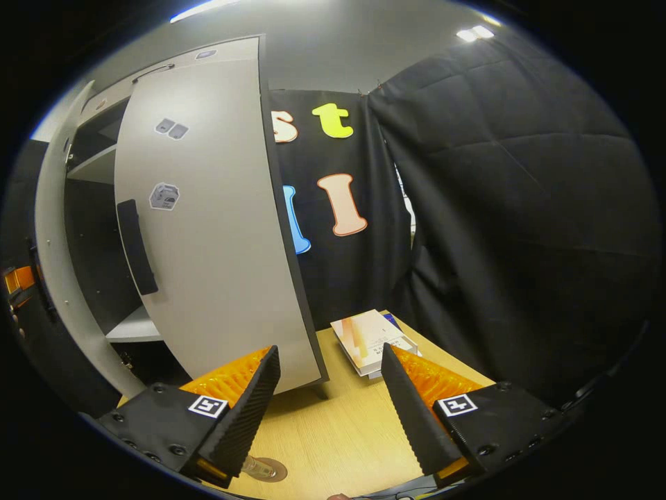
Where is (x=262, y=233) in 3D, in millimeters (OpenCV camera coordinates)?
(-110, -29, 331)

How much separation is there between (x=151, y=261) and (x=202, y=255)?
8.5 cm

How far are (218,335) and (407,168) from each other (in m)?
1.005

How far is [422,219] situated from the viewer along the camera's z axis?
93.8 cm

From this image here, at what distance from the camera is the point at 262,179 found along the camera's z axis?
0.316 meters

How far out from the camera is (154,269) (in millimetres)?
242

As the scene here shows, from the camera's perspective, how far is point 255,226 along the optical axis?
0.325m

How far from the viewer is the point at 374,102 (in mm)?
943

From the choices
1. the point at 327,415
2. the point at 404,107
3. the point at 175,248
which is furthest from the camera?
the point at 404,107

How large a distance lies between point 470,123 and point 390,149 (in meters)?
0.493

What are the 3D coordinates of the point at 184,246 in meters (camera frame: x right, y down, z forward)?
(-0.216, -0.008, 0.269)

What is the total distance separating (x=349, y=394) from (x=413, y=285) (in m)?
0.710

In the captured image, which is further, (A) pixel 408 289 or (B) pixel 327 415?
(A) pixel 408 289

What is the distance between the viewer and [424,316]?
3.263ft

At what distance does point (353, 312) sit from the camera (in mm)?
987

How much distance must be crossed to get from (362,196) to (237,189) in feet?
2.533

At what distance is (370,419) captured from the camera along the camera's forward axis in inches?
15.12

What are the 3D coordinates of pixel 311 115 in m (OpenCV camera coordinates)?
(-0.103, -0.743, 0.883)

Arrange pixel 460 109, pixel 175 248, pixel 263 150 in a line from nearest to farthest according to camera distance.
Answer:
pixel 175 248, pixel 263 150, pixel 460 109

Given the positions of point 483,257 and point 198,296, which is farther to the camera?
point 483,257

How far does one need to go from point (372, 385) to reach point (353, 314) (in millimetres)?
491

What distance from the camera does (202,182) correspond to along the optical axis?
0.903 ft

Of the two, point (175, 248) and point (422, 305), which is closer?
point (175, 248)
